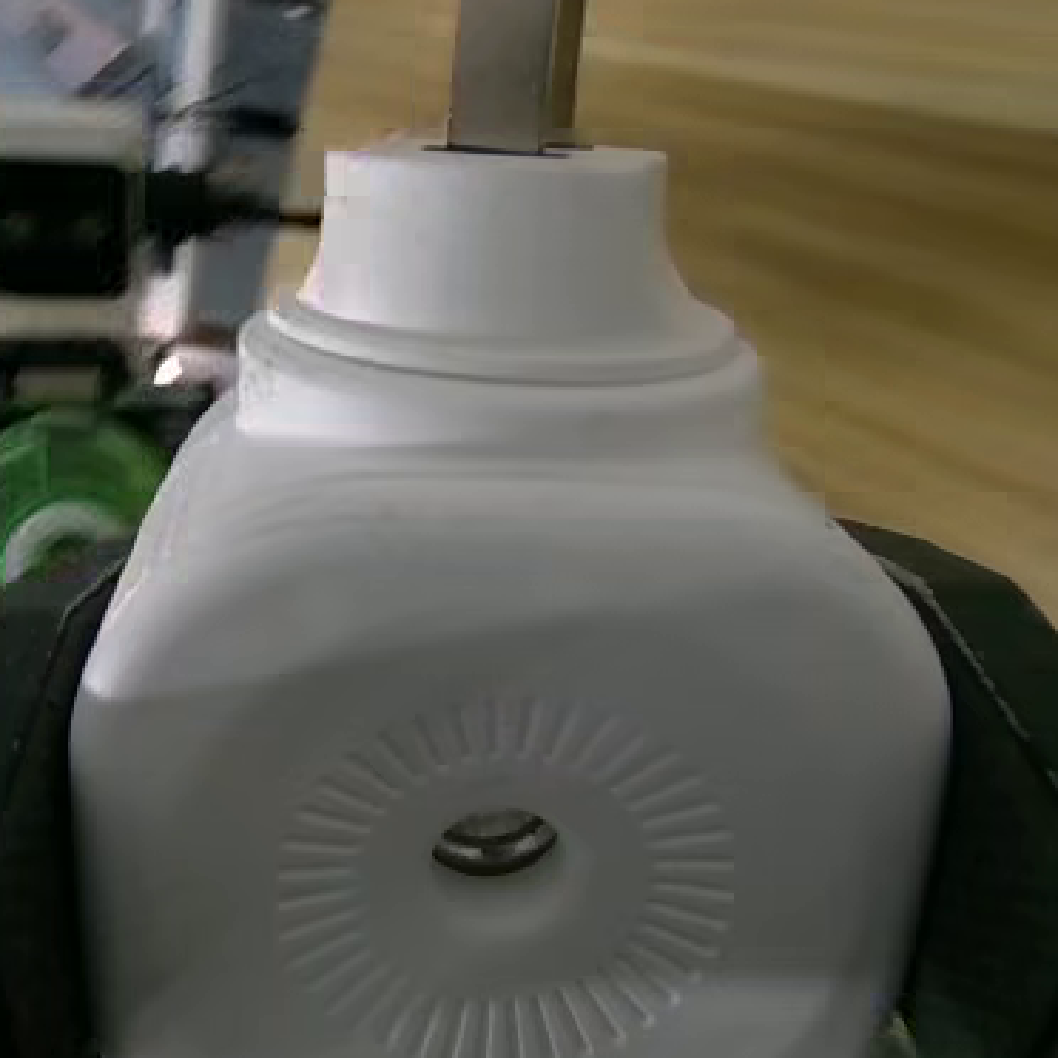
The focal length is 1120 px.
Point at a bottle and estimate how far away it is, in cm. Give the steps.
Position in the image: (513, 738)
Edges: (100, 635), (925, 635)
Size in pixels = 925 - 100 = 825 px
Real size ≈ 5.1 cm
Depth = focal length · real size / size in pixels = 1120 · 5.1 / 825 = 6.9 cm
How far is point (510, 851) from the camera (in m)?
0.076
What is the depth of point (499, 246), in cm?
6.9
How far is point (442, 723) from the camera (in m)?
0.069
